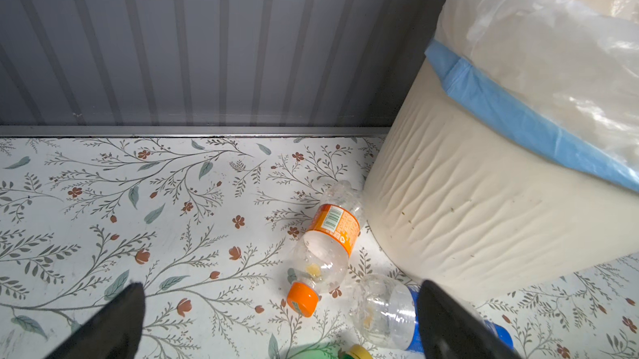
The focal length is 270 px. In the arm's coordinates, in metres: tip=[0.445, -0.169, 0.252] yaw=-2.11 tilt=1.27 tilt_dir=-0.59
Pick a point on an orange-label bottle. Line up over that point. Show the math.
Orange-label bottle: pixel (334, 221)
Where the gripper would land: below the image
Gap right in the image ≈ 0.095 m
Gap up in the image ≈ 0.137 m
Image right, in the arm's axes = (cos(yaw), sin(yaw)) = (cos(-2.11), sin(-2.11)) = (-0.513, -0.858)
Image up, in the arm's axes = (-sin(yaw), cos(yaw)) = (0.858, -0.513)
Move = gap right × image right + gap up × image up = 0.095 × (-0.513, -0.858) + 0.137 × (0.858, -0.513) = (0.069, -0.152) m
Target = tip + move = (0.445, -0.169) + (0.069, -0.152) = (0.514, -0.321) m
Length of the move = √(0.069² + (-0.152)²) = 0.167 m
Lined up before the move (within 0.02 m)? 0.167 ≥ 0.02, so no
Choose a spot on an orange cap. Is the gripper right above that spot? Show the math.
Orange cap: pixel (302, 297)
Where the gripper would land: below the image
Gap right in the image ≈ 0.055 m
Gap up in the image ≈ 0.064 m
Image right, in the arm's axes = (cos(yaw), sin(yaw)) = (cos(-2.11), sin(-2.11)) = (-0.513, -0.858)
Image up, in the arm's axes = (-sin(yaw), cos(yaw)) = (0.858, -0.513)
Move = gap right × image right + gap up × image up = 0.055 × (-0.513, -0.858) + 0.064 × (0.858, -0.513) = (0.027, -0.080) m
Target = tip + move = (0.445, -0.169) + (0.027, -0.080) = (0.472, -0.249) m
Length of the move = √(0.027² + (-0.080)²) = 0.084 m
Lined up (within 0.02 m)? 0.084 ≥ 0.02, so no
